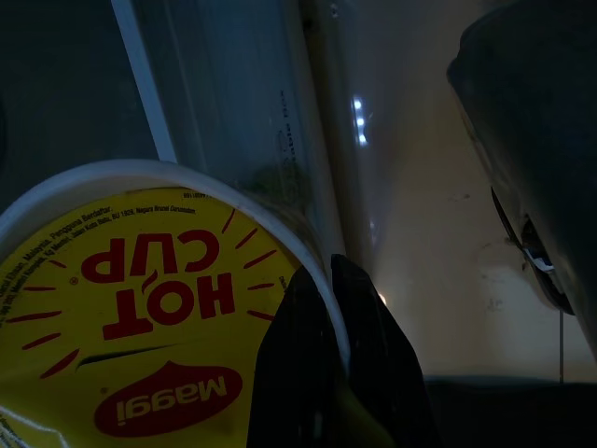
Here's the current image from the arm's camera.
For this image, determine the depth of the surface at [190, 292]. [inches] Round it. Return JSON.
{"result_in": 4}
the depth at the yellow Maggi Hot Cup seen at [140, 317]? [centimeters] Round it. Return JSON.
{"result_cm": 10}
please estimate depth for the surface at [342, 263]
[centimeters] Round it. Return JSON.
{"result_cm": 9}
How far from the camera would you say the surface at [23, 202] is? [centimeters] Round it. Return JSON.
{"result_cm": 8}
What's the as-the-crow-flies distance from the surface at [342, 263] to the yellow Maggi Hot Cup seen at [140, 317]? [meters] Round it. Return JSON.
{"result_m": 0.05}
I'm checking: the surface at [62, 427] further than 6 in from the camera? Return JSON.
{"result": false}
